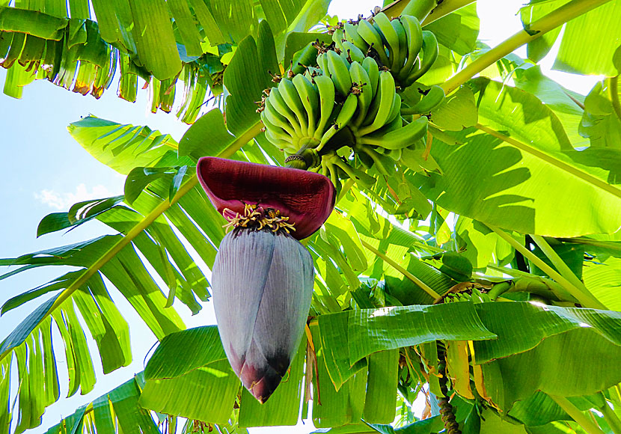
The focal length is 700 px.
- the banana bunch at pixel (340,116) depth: 131 centimetres
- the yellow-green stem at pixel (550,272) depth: 199 centimetres
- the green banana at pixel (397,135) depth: 133 centimetres
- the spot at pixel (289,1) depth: 181 centimetres
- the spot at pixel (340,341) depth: 165 centimetres
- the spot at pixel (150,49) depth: 175 centimetres
